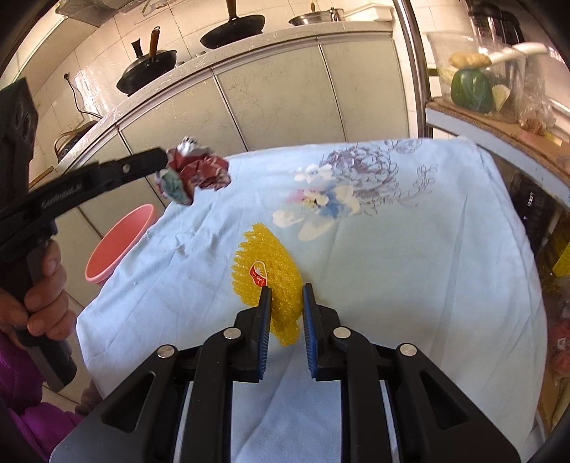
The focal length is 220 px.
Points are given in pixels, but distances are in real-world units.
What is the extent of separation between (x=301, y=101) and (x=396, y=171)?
2.028 feet

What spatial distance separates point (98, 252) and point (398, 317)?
583mm

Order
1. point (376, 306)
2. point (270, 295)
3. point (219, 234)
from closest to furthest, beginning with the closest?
point (270, 295) < point (376, 306) < point (219, 234)

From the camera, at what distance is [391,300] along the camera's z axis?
0.139m

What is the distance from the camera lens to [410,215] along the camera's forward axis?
0.189 metres

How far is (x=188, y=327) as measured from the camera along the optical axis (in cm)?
17.4

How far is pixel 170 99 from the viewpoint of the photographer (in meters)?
0.559

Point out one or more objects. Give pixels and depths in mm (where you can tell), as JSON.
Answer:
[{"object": "light blue flowered cloth", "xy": [409, 267], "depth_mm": 153}, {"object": "yellow foam fruit net", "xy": [265, 270]}]

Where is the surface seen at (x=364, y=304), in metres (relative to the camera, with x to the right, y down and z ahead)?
(0.057, 0.050, 0.145)

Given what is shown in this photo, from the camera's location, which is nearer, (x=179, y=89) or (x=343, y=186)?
(x=343, y=186)

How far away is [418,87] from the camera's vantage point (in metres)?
0.314

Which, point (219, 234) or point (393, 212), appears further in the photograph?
point (219, 234)

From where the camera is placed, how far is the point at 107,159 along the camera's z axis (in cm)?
58.6

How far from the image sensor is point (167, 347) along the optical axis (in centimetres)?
6.6

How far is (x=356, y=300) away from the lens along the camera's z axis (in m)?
0.150

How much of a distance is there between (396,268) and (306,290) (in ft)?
0.286

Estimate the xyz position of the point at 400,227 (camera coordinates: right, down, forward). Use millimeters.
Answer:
(107, -7, 184)

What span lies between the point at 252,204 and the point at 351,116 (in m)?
0.733
